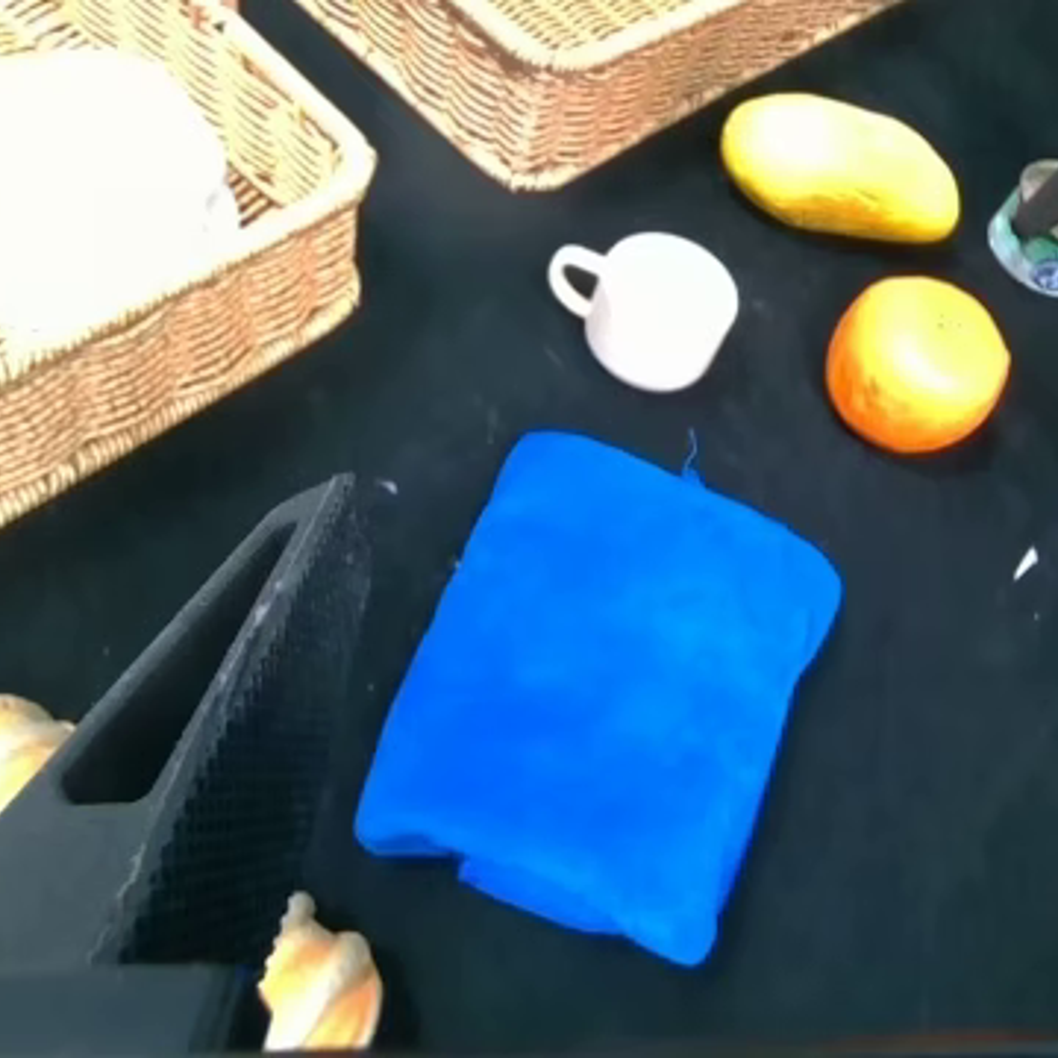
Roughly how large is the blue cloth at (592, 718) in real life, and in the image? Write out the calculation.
Physical span ≈ 14.7 cm
Edge pixels: (521, 905), (684, 480)
Span in pixels = sqrt((684 - 521)^2 + (905 - 480)^2) = 455 px
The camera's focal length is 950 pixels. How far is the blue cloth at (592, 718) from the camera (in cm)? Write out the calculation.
Depth = focal length * physical span / span in pixels = 950 * 14.7 / 455 = 30.7 cm
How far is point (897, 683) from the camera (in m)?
0.356
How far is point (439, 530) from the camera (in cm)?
33.3
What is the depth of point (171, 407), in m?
0.318
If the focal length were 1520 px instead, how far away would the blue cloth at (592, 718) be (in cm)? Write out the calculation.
Depth = focal length * physical span / span in pixels = 1520 * 14.7 / 455 = 49.1 cm
